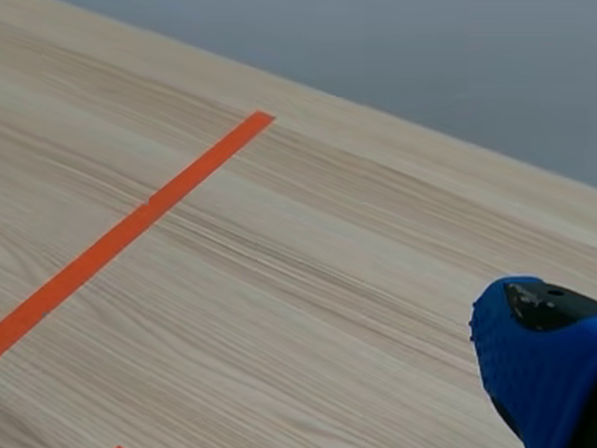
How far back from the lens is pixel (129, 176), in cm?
About 50.1 cm
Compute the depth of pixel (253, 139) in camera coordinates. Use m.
About 0.549 m
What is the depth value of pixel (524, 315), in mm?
About 99 mm
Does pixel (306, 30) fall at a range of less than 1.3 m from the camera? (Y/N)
Y
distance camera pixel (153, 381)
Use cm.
About 36.6 cm
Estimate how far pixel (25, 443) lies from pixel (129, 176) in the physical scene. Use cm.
About 22.9 cm
